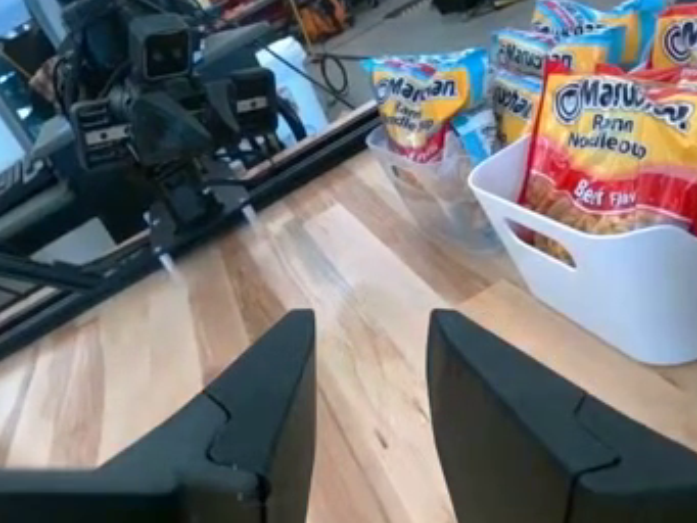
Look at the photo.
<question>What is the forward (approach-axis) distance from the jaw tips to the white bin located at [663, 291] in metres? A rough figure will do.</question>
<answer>Something like 0.16 m.</answer>
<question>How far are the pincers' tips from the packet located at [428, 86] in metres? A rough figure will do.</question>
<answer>Something like 0.37 m.</answer>
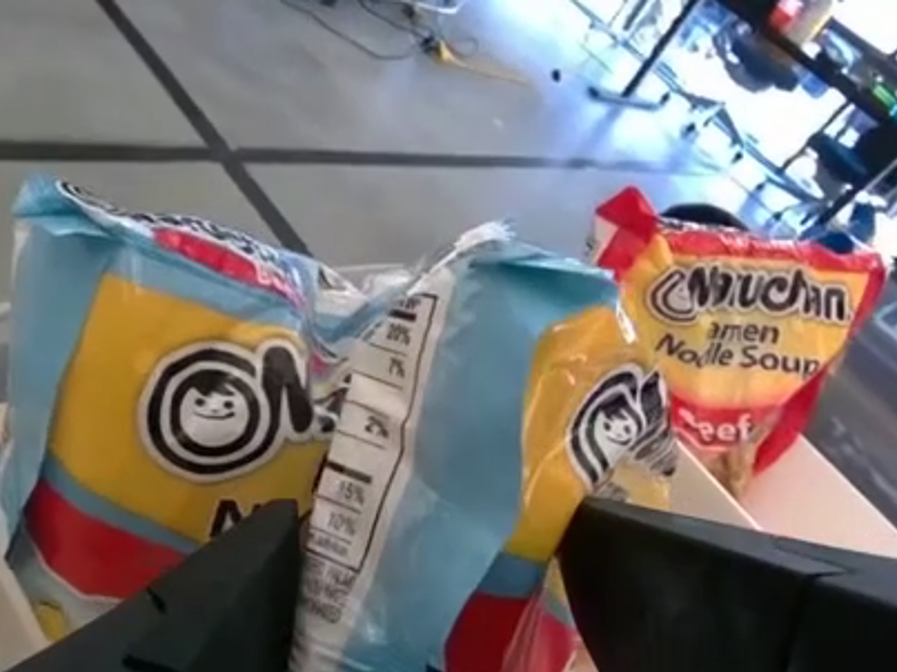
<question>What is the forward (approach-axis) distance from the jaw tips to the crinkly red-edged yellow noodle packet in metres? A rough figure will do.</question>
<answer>Something like 0.15 m.</answer>
